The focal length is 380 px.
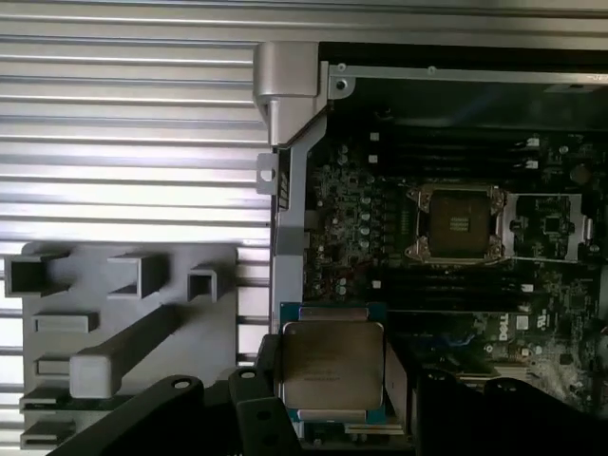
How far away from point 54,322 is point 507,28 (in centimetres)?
53.8

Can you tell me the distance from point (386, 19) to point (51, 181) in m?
0.378

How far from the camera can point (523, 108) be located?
0.952ft

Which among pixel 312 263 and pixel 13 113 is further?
pixel 13 113

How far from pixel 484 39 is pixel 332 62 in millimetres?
254

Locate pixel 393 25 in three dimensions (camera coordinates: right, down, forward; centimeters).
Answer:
(8.9, -20.7, 37.2)

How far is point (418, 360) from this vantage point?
0.129 metres

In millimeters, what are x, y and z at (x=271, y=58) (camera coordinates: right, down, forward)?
(-19, -96, 206)

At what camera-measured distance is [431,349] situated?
0.348 m

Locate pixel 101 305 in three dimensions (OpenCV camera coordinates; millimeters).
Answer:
(-208, 74, 380)

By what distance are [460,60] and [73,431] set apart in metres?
0.478

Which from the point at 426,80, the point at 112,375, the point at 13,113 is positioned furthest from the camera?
the point at 13,113

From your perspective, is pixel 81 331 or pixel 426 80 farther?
pixel 81 331

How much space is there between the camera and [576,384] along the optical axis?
36.7 cm

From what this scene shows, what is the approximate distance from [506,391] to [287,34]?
369mm

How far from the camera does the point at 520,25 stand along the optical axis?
37.0 cm

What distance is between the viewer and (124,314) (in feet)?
1.248

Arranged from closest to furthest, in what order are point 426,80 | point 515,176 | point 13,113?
point 426,80, point 515,176, point 13,113

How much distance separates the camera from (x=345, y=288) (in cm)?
35.5

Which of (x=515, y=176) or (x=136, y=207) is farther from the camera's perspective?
(x=136, y=207)

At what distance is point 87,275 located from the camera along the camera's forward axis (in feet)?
1.243

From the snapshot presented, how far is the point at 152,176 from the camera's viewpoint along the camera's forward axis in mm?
381

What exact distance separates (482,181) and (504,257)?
0.249 ft
